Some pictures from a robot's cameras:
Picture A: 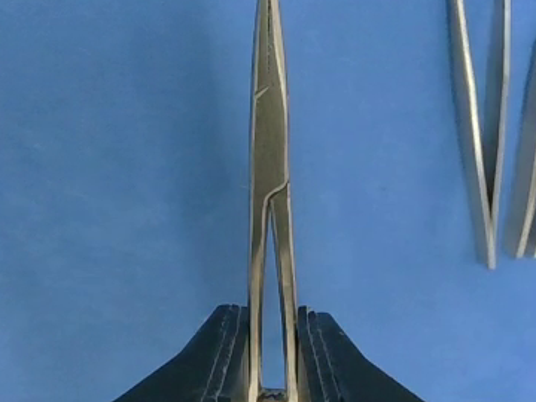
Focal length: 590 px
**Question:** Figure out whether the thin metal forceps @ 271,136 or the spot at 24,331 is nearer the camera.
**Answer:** From the camera's viewpoint, the closer of the spot at 24,331 and the thin metal forceps @ 271,136 is the thin metal forceps @ 271,136.

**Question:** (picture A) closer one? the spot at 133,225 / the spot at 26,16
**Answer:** The spot at 133,225 and the spot at 26,16 differ in depth, and the closer of them is the spot at 26,16.

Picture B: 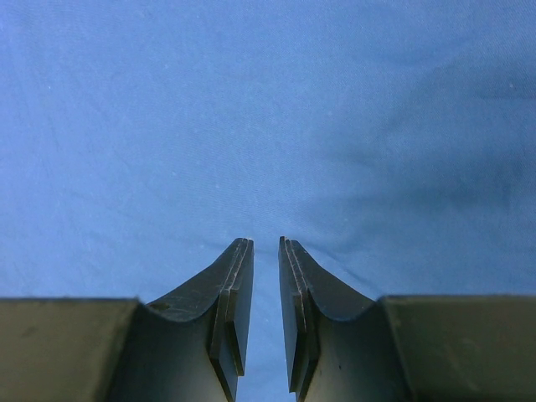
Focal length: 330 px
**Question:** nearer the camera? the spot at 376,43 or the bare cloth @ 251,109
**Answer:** From the camera's viewpoint, the closer of the spot at 376,43 and the bare cloth @ 251,109 is the spot at 376,43.

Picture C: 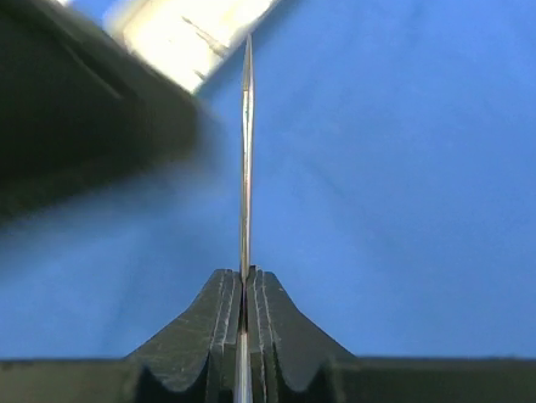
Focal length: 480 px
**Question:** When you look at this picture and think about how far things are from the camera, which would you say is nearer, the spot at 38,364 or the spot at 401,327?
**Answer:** Of the spot at 38,364 and the spot at 401,327, the lower depth value goes to the spot at 38,364.

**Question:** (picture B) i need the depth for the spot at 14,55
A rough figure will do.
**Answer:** The spot at 14,55 lies at roughly 27 centimeters from the camera.

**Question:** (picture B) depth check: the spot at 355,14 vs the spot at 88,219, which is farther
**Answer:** Of the pair the spot at 355,14 and the spot at 88,219, the one farther out is the spot at 88,219.

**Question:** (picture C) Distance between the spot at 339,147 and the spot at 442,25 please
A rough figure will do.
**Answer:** Taking depth into account, the spot at 339,147 and the spot at 442,25 are 12 centimeters apart.

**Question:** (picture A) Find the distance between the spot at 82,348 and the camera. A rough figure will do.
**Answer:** The z-distance from the camera to the spot at 82,348 is 18 centimeters.

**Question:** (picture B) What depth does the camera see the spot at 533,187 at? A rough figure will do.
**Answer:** Measured from the camera, the spot at 533,187 is 16 centimeters away.

